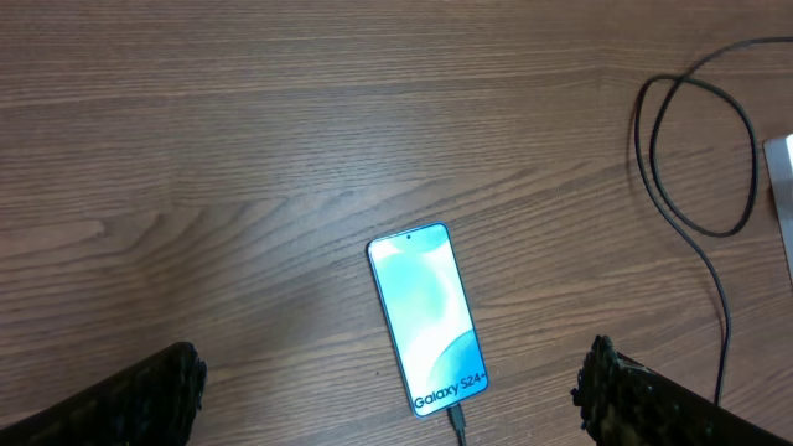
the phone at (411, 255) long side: 157 millimeters
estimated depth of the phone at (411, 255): 352 millimeters
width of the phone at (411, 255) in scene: 74 millimeters
